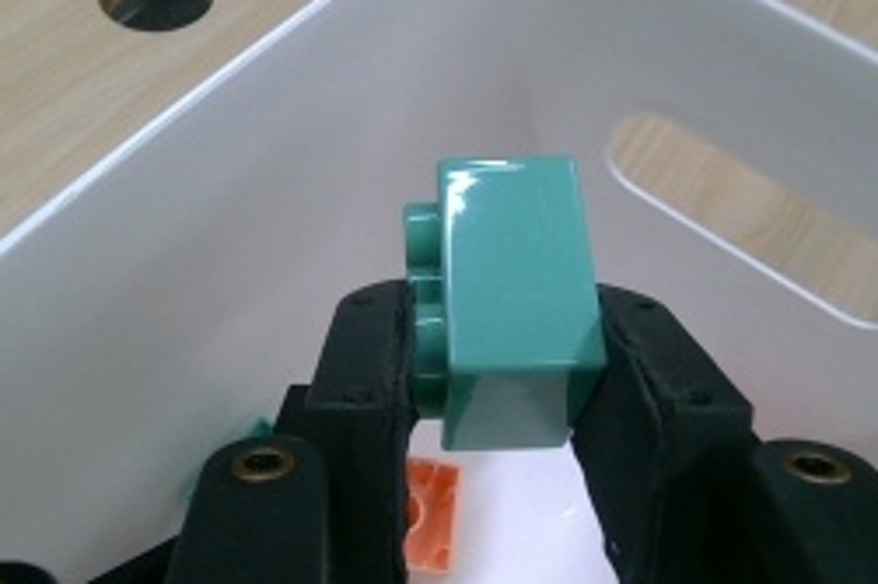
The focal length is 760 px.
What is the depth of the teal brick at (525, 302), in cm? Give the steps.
Physical size ≈ 2.2 cm
Edges: (411, 307), (596, 299)
Size in pixels = sqrt((596 - 411)^2 + (307 - 299)^2) = 185 px
Distance from the camera = focal length * physical size / size in pixels = 760 * 2.2 / 185 = 9.0 cm
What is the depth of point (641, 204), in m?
0.20
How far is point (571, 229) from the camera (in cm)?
9.1
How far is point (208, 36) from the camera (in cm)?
32.7
